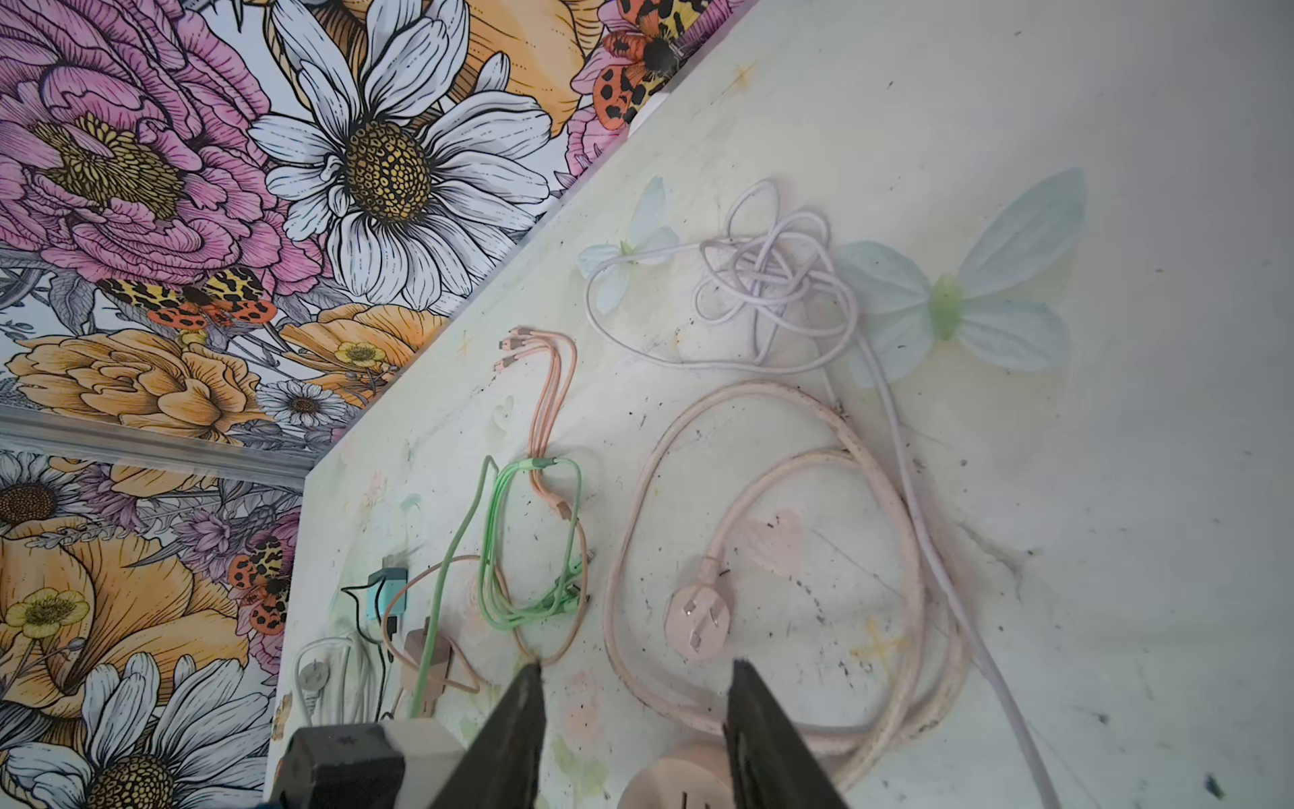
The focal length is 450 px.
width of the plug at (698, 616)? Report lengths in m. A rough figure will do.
That'd be about 0.03m.
